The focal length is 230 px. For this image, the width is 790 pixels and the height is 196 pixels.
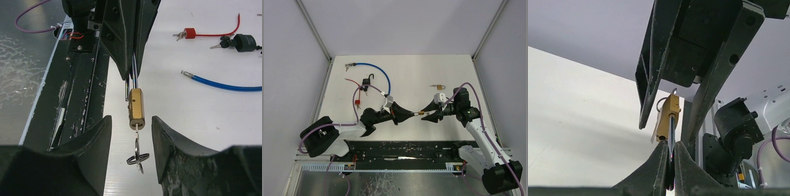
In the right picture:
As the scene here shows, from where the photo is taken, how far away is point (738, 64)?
0.686m

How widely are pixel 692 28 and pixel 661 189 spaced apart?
158mm

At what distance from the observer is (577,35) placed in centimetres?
70.9

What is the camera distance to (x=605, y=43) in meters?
0.708

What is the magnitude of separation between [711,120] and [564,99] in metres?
0.377

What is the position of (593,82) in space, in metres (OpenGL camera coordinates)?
(-0.171, 0.041, -0.623)

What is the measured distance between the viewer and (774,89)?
0.382 m

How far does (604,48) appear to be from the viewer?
2.347 ft

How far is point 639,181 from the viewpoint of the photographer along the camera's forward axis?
0.081 meters

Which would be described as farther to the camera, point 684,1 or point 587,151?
point 587,151

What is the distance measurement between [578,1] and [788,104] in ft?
1.953

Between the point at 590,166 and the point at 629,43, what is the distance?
0.416 m

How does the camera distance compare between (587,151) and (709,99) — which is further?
(587,151)

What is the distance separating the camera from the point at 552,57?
67.2 centimetres

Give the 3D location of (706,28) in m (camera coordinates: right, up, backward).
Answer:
(0.042, 0.060, -0.201)

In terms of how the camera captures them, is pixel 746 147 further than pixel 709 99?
Yes

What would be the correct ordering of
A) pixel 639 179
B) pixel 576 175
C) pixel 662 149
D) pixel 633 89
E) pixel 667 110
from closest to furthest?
pixel 639 179 → pixel 662 149 → pixel 667 110 → pixel 576 175 → pixel 633 89

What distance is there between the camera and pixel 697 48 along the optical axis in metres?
0.215

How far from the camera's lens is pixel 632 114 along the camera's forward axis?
55.0 cm

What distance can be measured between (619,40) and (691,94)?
10.93 inches

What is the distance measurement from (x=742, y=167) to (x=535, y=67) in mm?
565

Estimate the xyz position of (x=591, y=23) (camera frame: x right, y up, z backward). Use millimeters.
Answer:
(-192, 212, -687)

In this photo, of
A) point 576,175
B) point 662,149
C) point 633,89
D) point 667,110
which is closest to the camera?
point 662,149
